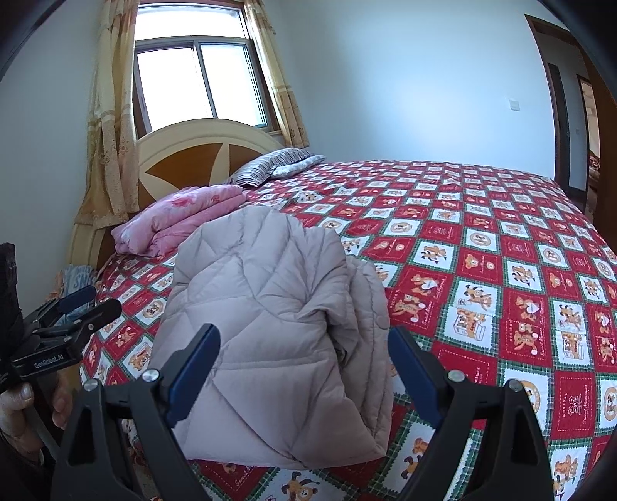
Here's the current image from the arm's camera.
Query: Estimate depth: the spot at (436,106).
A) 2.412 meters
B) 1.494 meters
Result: B
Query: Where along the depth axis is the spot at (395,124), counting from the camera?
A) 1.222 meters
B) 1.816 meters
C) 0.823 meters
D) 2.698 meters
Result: B
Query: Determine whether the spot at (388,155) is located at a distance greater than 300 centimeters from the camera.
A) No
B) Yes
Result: A
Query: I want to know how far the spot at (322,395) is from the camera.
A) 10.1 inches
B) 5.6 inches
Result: B
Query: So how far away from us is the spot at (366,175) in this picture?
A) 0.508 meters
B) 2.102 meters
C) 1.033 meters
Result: C
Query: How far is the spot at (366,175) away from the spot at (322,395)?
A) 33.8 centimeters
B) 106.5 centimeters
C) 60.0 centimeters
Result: B
